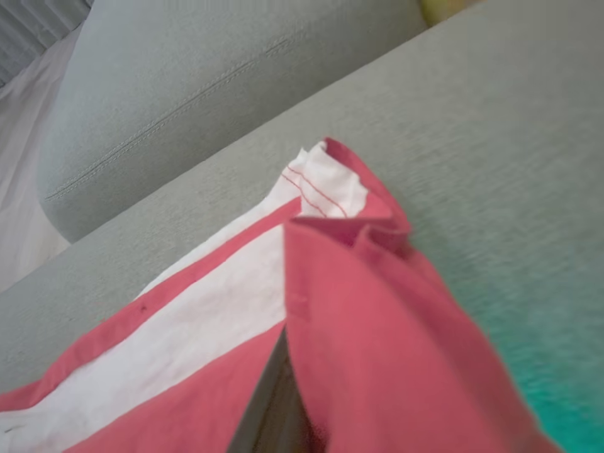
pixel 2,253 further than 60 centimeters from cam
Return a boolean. True
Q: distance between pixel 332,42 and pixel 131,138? 24.2 centimeters.
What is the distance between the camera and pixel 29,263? 115.1 centimeters.
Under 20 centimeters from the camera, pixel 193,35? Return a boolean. False
